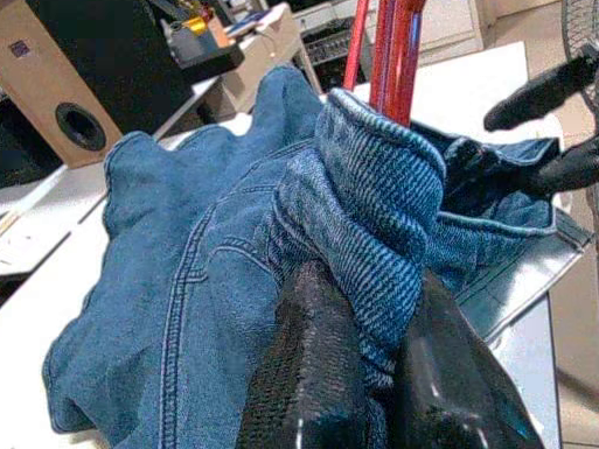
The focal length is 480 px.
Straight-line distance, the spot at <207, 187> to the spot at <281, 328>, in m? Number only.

0.347

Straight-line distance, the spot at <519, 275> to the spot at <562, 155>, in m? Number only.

0.087

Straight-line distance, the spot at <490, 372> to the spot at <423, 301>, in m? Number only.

0.014

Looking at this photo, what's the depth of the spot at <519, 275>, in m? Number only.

0.313

